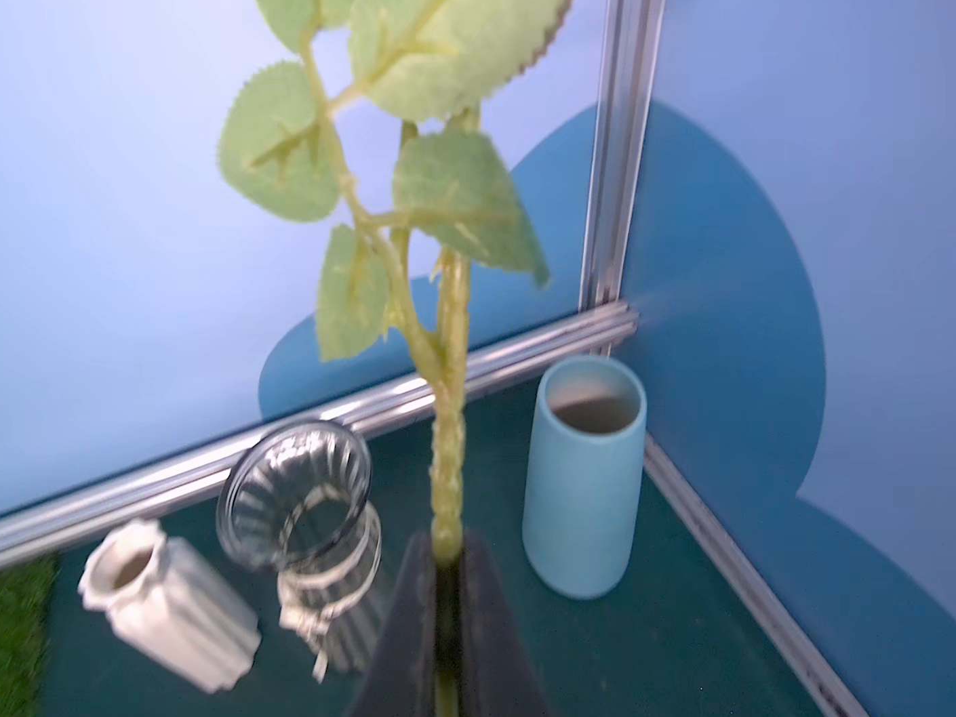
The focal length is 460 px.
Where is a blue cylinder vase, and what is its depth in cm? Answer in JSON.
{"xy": [561, 507], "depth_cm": 33.1}
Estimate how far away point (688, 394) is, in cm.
44.7
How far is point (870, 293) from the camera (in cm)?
28.0
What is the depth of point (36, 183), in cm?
33.1
